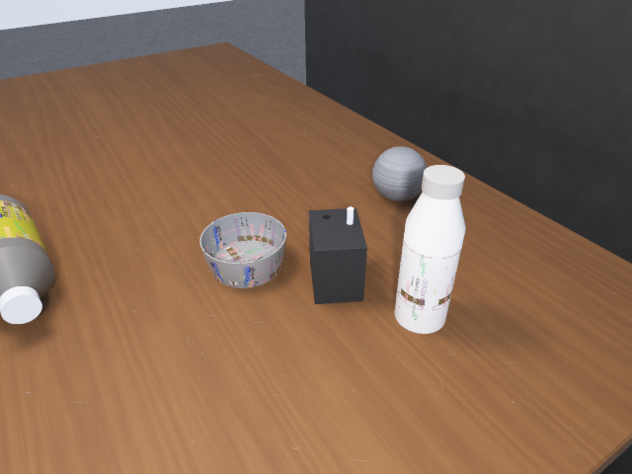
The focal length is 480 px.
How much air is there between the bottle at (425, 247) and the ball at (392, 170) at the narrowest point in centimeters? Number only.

15

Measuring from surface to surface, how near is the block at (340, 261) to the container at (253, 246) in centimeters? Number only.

2

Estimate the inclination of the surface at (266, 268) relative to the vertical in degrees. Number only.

9

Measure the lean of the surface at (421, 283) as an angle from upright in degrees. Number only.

0

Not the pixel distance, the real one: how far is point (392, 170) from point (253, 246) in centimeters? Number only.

18

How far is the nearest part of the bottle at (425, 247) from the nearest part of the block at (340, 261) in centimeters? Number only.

3

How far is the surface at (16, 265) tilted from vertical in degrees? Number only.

50

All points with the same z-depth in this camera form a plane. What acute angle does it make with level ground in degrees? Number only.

53

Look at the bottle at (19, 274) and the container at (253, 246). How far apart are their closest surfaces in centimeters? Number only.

14

